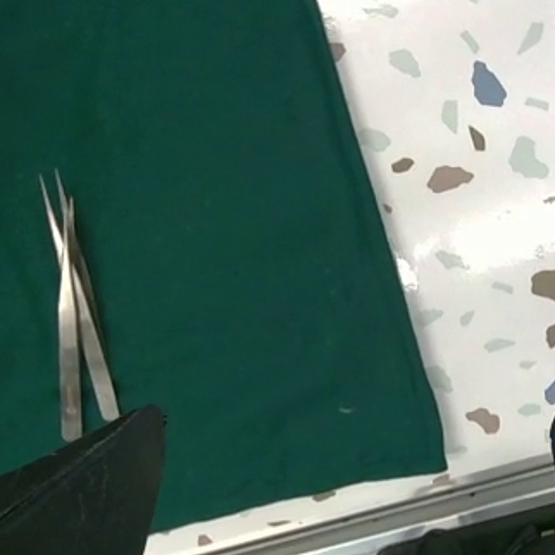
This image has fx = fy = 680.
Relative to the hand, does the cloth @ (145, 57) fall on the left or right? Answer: It's left for the cloth @ (145, 57).
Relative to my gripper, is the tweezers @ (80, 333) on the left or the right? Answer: Hmm, left.
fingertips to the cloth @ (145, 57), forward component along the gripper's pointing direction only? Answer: It's 21 centimetres.
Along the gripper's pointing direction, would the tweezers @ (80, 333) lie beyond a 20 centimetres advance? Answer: no
